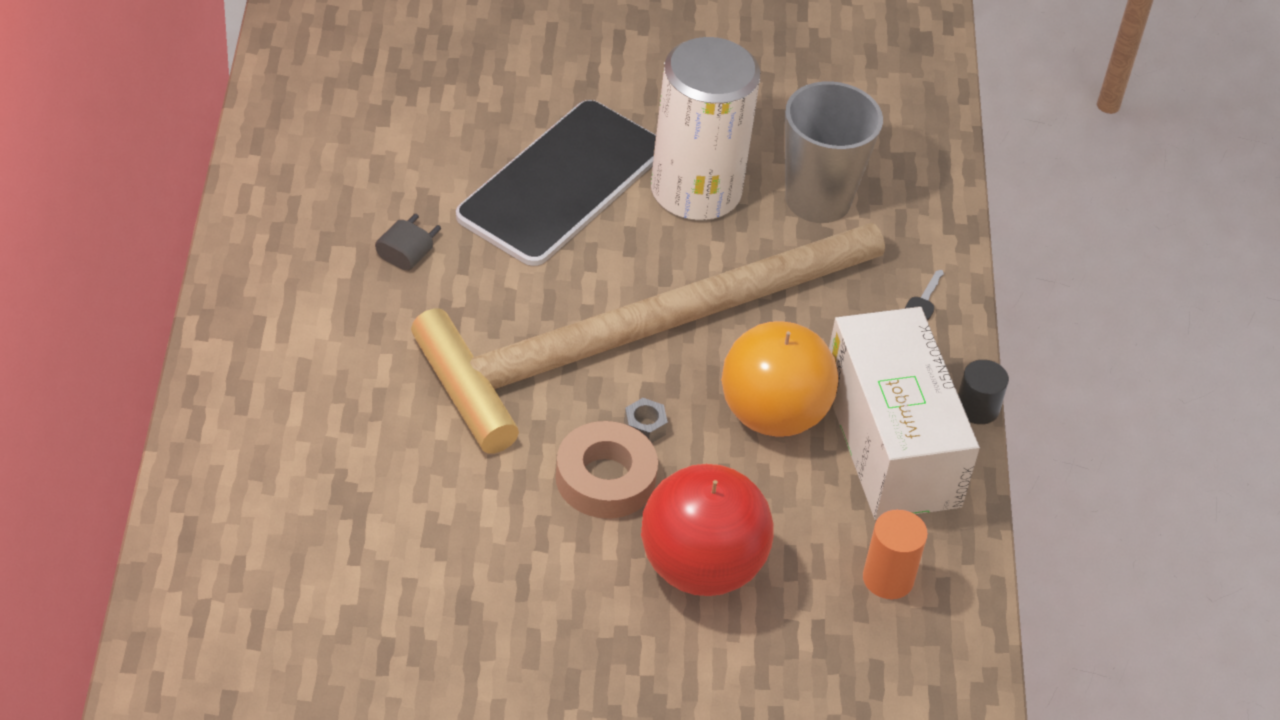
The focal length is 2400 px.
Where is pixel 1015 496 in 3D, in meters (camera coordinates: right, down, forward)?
(0.378, 0.138, 2.417)

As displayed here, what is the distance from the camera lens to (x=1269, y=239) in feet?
8.820

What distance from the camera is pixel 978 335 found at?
5.446 feet

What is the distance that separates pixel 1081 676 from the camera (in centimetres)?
227.9

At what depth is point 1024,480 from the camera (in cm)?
243.1

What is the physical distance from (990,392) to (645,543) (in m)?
0.269

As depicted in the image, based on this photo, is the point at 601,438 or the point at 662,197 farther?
the point at 662,197

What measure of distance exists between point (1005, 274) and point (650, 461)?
1161 mm

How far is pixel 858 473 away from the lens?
1568mm

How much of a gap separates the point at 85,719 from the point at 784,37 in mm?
774

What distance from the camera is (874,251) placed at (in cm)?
168.3

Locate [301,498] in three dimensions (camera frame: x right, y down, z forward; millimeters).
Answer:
(-215, 88, 1522)

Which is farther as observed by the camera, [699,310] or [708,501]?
[699,310]

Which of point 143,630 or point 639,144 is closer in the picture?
point 143,630

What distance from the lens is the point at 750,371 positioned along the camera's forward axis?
60.71 inches

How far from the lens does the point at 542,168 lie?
67.81 inches

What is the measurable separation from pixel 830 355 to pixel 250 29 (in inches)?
21.41
